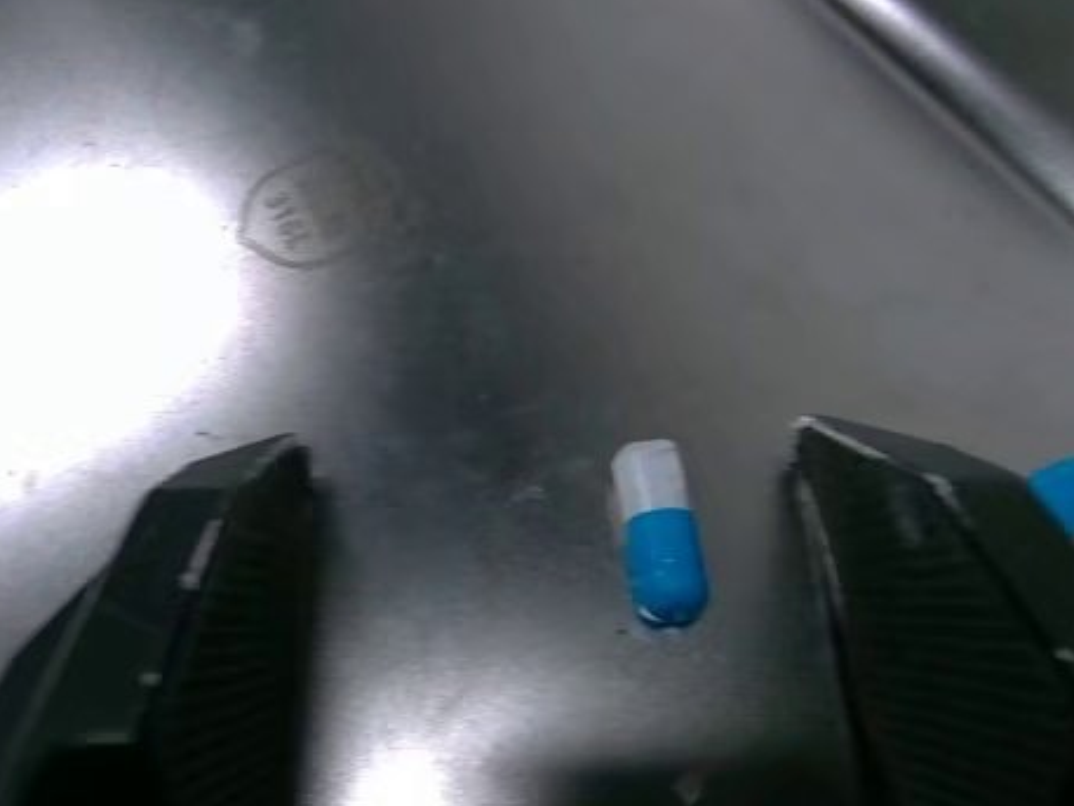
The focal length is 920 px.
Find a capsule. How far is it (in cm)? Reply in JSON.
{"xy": [663, 553], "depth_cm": 9.4}
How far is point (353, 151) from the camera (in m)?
0.13
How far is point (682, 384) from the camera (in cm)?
10.6
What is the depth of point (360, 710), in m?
0.09
